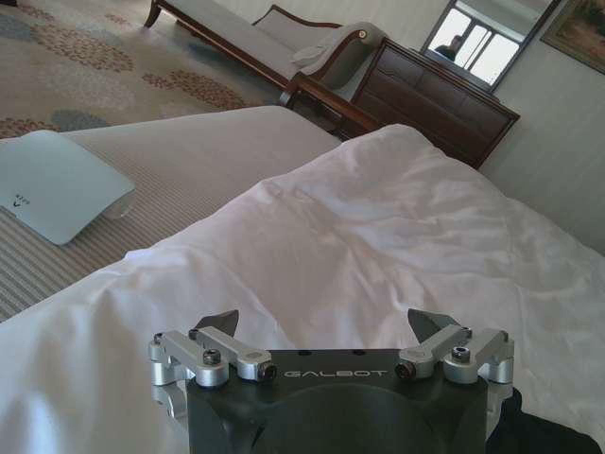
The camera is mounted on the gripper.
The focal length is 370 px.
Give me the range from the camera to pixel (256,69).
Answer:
Somewhere near 285 cm.
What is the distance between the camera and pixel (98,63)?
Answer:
It's 208 cm away.
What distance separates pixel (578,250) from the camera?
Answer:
Close to 125 cm.
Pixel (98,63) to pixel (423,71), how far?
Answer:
Roughly 211 cm in a straight line.
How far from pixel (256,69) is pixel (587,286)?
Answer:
Looks like 259 cm.
